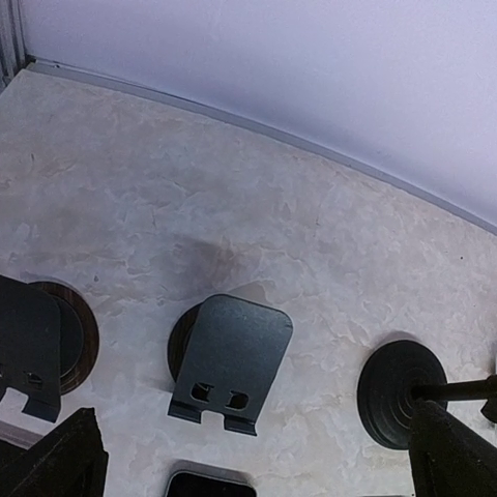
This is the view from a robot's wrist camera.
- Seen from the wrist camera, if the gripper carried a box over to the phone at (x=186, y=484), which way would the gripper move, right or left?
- left
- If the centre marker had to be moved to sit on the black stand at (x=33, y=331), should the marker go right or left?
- left
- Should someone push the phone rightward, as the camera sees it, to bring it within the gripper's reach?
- yes
